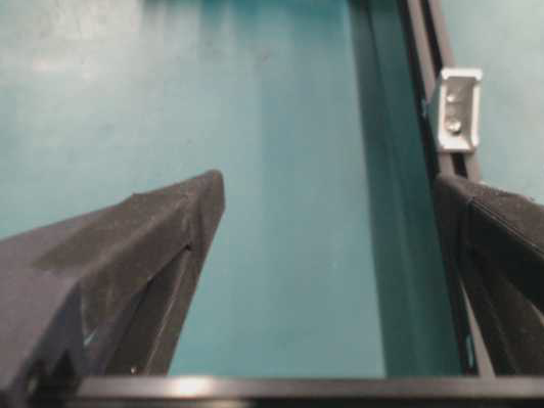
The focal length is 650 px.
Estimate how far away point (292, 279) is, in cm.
29.4
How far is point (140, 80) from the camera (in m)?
0.360
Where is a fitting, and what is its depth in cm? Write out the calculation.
Pixel: (456, 108)
Edge pixels: (456, 152), (460, 67)
Size in pixels = √((460 − 456)² + (152 − 67)²) = 85 px
True size ≈ 3.9 cm
Depth = focal length × true size / size in pixels = 650 × 3.9 / 85 = 29.8 cm
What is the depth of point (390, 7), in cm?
42.2
